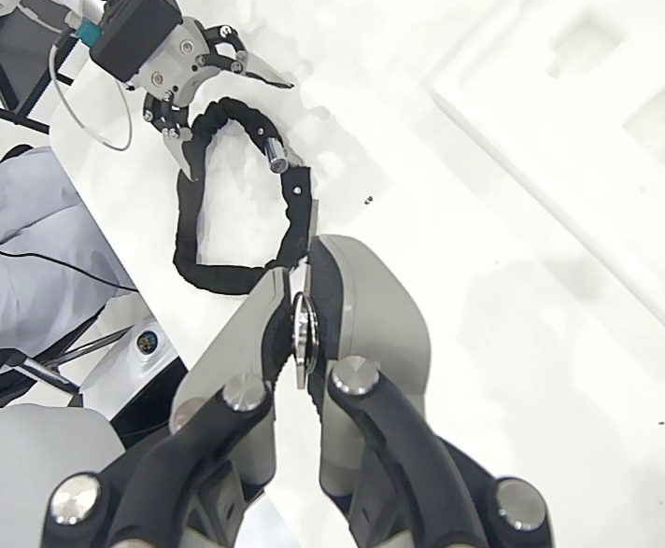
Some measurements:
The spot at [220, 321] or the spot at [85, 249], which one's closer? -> Of the spot at [85, 249] and the spot at [220, 321], the camera is closer to the spot at [220, 321].
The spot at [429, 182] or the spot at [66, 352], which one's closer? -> Of the spot at [66, 352] and the spot at [429, 182], the camera is closer to the spot at [429, 182].
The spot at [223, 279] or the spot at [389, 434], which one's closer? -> Of the spot at [389, 434] and the spot at [223, 279], the camera is closer to the spot at [389, 434].
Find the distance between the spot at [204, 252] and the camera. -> The spot at [204, 252] lies at roughly 52.3 centimetres from the camera.
